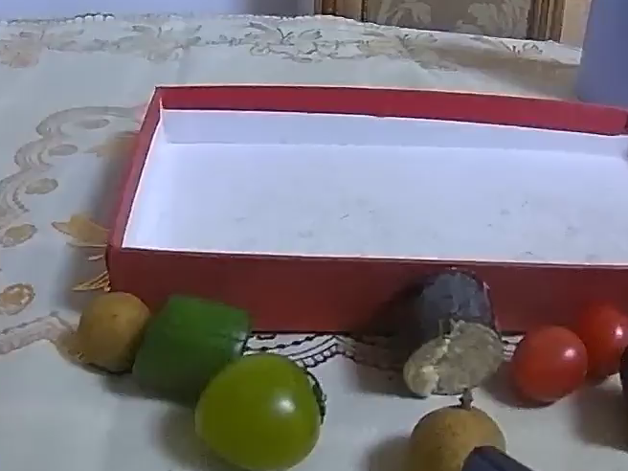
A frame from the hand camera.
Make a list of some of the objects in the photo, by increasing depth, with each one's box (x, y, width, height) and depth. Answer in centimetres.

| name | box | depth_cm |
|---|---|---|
| green cucumber piece | [132, 295, 118, 109] | 21.8 |
| dark brown root piece | [403, 270, 102, 127] | 22.0 |
| red cherry tomato | [510, 325, 78, 79] | 22.1 |
| brown longan fruit | [73, 292, 77, 81] | 23.1 |

